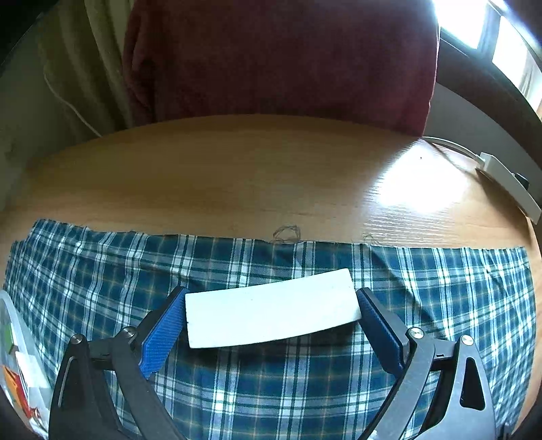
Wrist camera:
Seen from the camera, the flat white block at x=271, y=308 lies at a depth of 10.1 centimetres.
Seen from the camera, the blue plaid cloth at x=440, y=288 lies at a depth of 12.0 centimetres.
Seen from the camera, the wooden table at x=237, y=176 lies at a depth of 18.4 centimetres.
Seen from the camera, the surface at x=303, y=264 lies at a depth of 13.8 centimetres.
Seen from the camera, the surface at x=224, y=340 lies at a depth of 9.3 centimetres.
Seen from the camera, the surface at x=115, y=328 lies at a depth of 11.0 centimetres.
